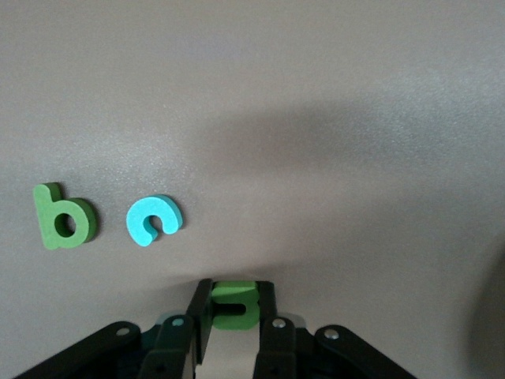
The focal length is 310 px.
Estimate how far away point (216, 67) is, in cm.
14.4
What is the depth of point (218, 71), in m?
0.14
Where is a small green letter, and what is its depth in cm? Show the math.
Pixel: (53, 208)
Endpoints: (39, 219), (92, 208)
Span in the image = √((92 - 39)² + (219 - 208)²) = 54 px
Real span ≈ 2.5 cm
Distance from the camera = focal length · real span / span in the image = 310 · 2.5 / 54 = 14.4 cm
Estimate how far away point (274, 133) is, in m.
0.15
